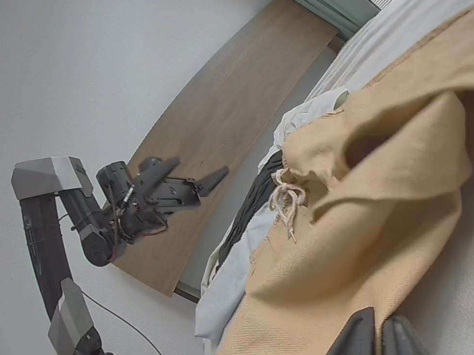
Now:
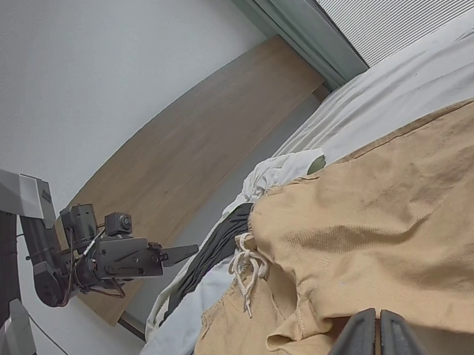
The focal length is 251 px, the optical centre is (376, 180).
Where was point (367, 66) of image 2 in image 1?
[378, 8]
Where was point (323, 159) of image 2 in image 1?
[347, 93]
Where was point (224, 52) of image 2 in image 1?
[232, 21]
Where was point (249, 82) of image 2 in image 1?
[263, 45]
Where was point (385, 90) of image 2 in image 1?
[399, 20]
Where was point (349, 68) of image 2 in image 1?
[360, 13]
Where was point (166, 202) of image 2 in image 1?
[204, 172]
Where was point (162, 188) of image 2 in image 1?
[197, 160]
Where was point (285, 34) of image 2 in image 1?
out of view
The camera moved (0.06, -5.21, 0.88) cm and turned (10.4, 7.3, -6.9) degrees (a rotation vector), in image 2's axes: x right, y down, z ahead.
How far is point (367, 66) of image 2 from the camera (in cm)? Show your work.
In image 1: (378, 8)
Lens distortion: too large to triangulate
Estimated depth ~ 128.2 cm
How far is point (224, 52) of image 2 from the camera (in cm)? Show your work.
In image 1: (232, 21)
Lens distortion: too large to triangulate
Estimated depth ~ 106.1 cm
